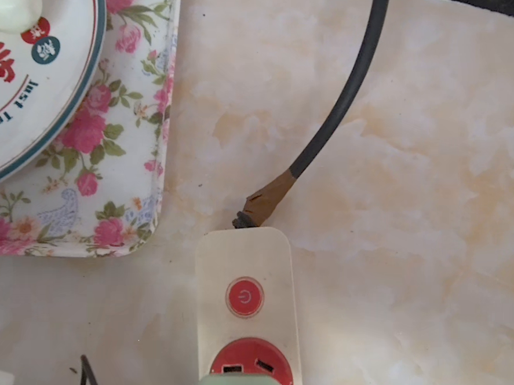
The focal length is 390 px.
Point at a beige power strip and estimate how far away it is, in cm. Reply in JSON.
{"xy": [244, 260], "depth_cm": 18.5}
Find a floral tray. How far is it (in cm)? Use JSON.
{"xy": [77, 205], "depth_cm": 22.2}
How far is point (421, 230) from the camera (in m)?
0.214
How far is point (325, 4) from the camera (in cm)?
24.9
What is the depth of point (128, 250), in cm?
20.2
